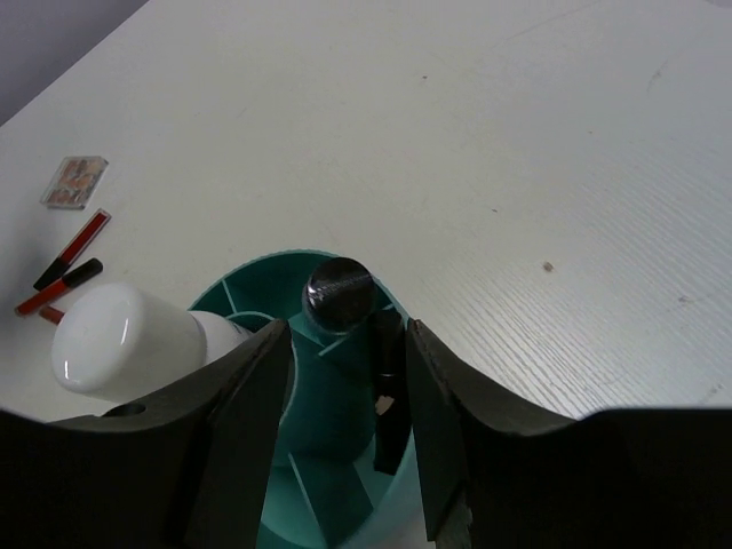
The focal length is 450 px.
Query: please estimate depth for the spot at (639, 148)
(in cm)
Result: Roughly 29.0 cm.
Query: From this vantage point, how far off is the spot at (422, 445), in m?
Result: The camera is 0.108 m from the spot at (422, 445).
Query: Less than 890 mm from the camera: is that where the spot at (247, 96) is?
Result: yes
